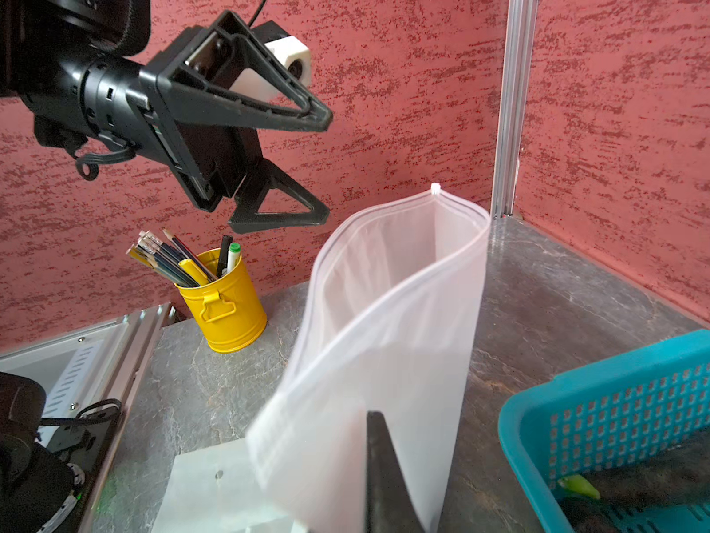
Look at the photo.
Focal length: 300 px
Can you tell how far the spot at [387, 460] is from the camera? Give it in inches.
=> 2.9 inches
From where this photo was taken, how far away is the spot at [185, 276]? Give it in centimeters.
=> 40.0 centimeters
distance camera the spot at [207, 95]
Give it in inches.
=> 5.7 inches
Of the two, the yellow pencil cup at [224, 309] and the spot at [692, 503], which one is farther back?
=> The yellow pencil cup at [224, 309]
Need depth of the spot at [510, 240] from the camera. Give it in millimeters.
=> 559 millimeters
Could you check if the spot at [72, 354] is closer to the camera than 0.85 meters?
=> Yes
